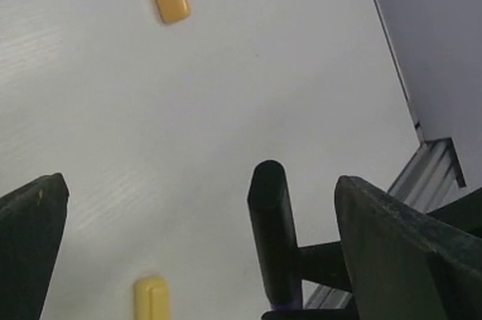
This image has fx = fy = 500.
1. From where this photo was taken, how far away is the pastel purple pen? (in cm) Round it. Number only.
18
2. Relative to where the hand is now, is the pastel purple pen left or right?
right
